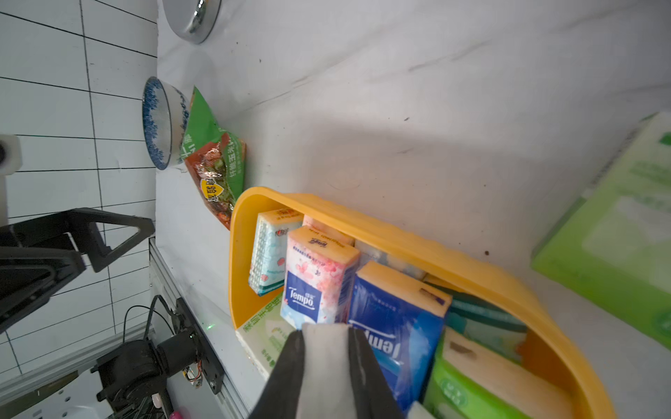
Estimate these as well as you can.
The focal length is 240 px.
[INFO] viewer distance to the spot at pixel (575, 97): 11.7 centimeters
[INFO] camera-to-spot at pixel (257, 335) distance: 20.8 centimeters
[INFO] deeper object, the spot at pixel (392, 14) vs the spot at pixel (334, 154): The spot at pixel (334, 154)
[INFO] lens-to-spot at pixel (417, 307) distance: 12.4 centimeters
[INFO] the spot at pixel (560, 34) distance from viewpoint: 11.8 centimeters
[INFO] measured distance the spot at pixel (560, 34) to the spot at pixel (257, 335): 27.4 centimeters
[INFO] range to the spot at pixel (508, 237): 14.1 centimeters
